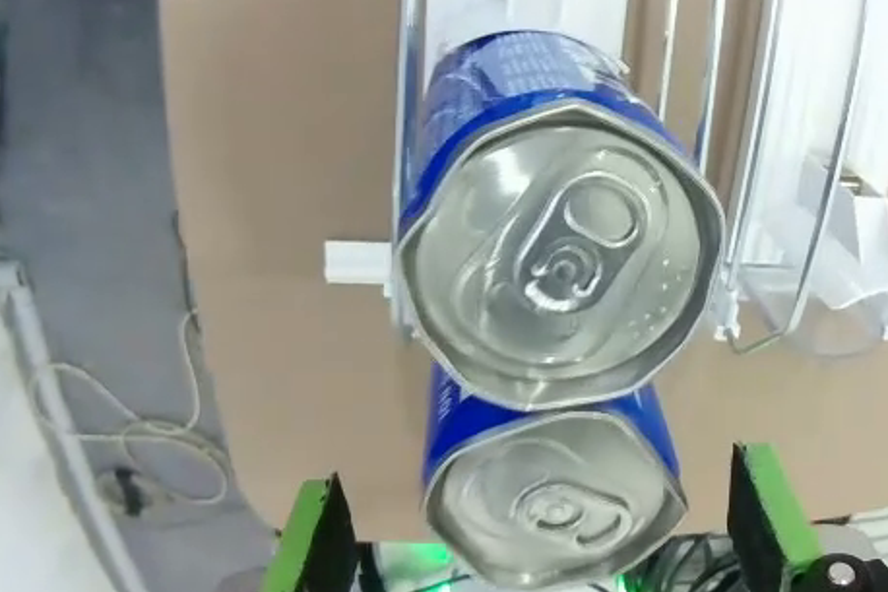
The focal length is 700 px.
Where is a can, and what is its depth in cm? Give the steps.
Position in the image: (557, 495)
Opposite edges: (424, 471), (683, 495)
Apparent size = √((683 - 424)² + (495 - 471)²) = 260 px
Actual size ≈ 5.2 cm
Depth = focal length × actual size / apparent size = 700 × 5.2 / 260 = 14.0 cm
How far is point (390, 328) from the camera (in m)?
0.28
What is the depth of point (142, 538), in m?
1.58
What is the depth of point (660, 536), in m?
0.14
